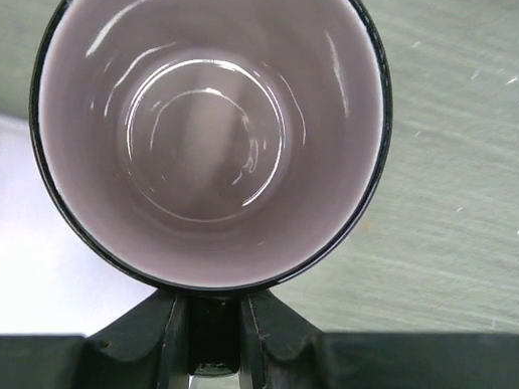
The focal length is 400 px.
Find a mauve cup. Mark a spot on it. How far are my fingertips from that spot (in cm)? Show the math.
Where the fingertips would meet: at (214, 272), depth ≈ 14.9 cm
Mauve cup: at (210, 114), depth ≈ 14.3 cm
Ahead = object depth - fingertip depth = 14.3 - 14.9 = -0.6 cm
Right of the fingertips ≈ -0.1 cm
Down from the fingertips ≈ -5.8 cm
Total distance = sqrt(ahead^2 + right^2 + down^2) = sqrt((-0.6)^2 + (-0.1)^2 + (-5.8)^2) = 5.8 cm
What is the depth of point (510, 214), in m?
0.25
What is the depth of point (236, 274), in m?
0.10
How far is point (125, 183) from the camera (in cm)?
13.2
